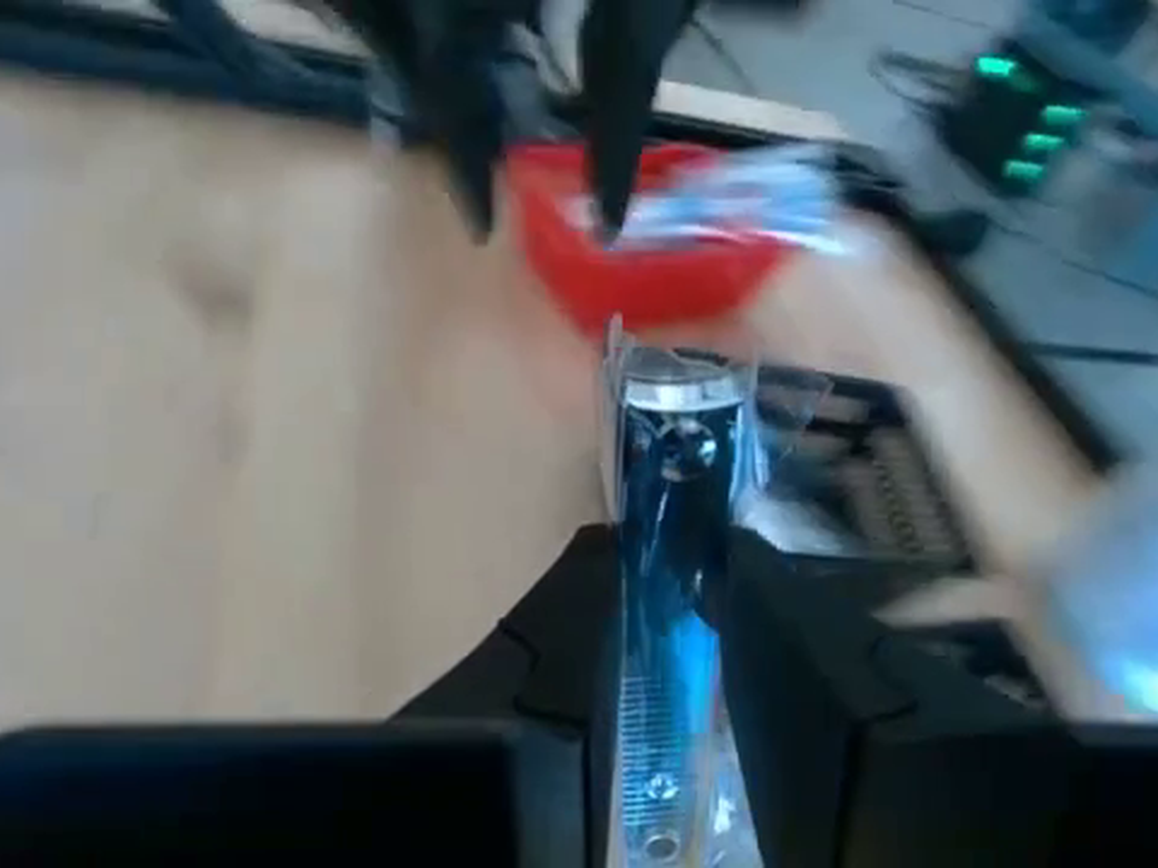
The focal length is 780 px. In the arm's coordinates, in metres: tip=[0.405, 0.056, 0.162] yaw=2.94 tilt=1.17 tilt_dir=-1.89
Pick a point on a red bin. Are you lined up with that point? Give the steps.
Red bin: at (657, 283)
Where the gripper would land, going straight down: (676, 562)
Offset right in the image ≈ 0.059 m (measured in the arm's xy plane; from this camera angle, the point appears left of the landing spot)
Offset up in the image ≈ 0.298 m
Image right, in the arm's axes = (cos(yaw), sin(yaw)) = (cos(2.94), sin(2.94)) = (-0.980, 0.200)
Image up, in the arm's axes = (-sin(yaw), cos(yaw)) = (-0.200, -0.980)
Move = offset right × image right + offset up × image up = 0.059 × (-0.980, 0.200) + 0.298 × (-0.200, -0.980) = (-0.117, -0.280) m
Goal = tip + move = (0.405, 0.056) + (-0.117, -0.280) = (0.288, -0.224) m
Length of the move = √((-0.117)² + (-0.280)²) = 0.303 m
Lined up (within 0.02 m)? 0.303 ≥ 0.02, so no
